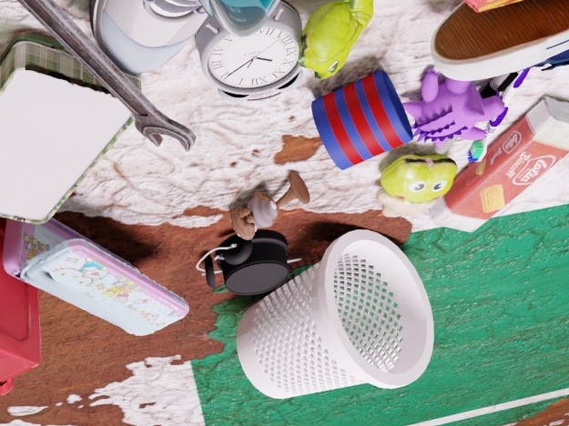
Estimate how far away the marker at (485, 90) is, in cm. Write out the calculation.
Edge pixels: (525, 71), (467, 154)
True size across the view: about 10.9 cm
Size in pixels = sqrt((525 - 467)^2 + (154 - 71)^2) = 101 px
Focal length: about 840 px
Depth = focal length * true size / size in pixels = 840 * 10.9 / 101 = 90.7 cm
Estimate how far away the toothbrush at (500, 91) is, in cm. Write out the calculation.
Edge pixels: (524, 68), (473, 162)
True size across the view: about 11.7 cm
Size in pixels = sqrt((524 - 473)^2 + (162 - 68)^2) = 107 px
Depth = focal length * true size / size in pixels = 840 * 11.7 / 107 = 91.9 cm
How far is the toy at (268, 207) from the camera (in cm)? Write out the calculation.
Edge pixels: (233, 229), (304, 182)
True size across the view: about 9.5 cm
Size in pixels = sqrt((304 - 233)^2 + (229 - 182)^2) = 85 px
Depth = focal length * true size / size in pixels = 840 * 9.5 / 85 = 93.9 cm
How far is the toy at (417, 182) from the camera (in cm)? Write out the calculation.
Edge pixels: (379, 179), (454, 179)
True size across the view: about 8.7 cm
Size in pixels = 454 - 379 = 75 px
Depth = focal length * true size / size in pixels = 840 * 8.7 / 75 = 97.4 cm
